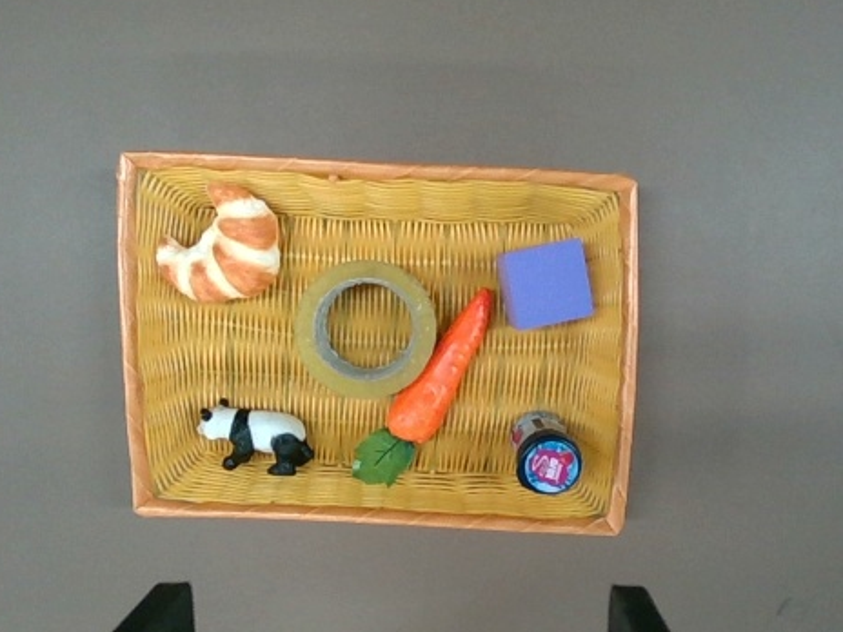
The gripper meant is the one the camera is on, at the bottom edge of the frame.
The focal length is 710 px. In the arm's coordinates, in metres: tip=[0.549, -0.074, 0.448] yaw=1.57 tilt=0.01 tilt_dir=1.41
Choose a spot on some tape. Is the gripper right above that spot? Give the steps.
Tape: pixel (349, 380)
Going straight down, the gripper lands at: (428, 394)
Error right in the image ≈ -0.062 m
Error up in the image ≈ 0.014 m
Image right, in the arm's axes = (cos(yaw), sin(yaw)) = (cos(1.57), sin(1.57)) = (0.001, 1.000)
Image up, in the arm's axes = (-sin(yaw), cos(yaw)) = (-1.000, 0.001)
Move = error right × image right + error up × image up = -0.062 × (0.001, 1.000) + 0.014 × (-1.000, 0.001) = (-0.014, -0.062) m
Target = tip + move = (0.549, -0.074) + (-0.014, -0.062) = (0.535, -0.136) m
Length of the move = √((-0.014)² + (-0.062)²) = 0.064 m
Lined up (within 0.02 m)? 0.064 ≥ 0.02, so no
